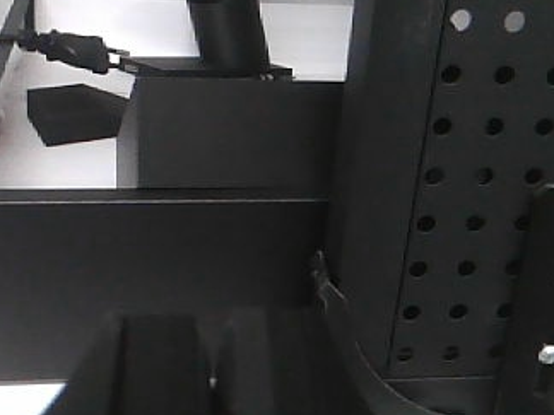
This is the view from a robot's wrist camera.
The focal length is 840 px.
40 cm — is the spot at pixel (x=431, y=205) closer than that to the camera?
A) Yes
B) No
A
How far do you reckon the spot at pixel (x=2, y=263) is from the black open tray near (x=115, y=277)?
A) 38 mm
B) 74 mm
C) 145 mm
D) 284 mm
A
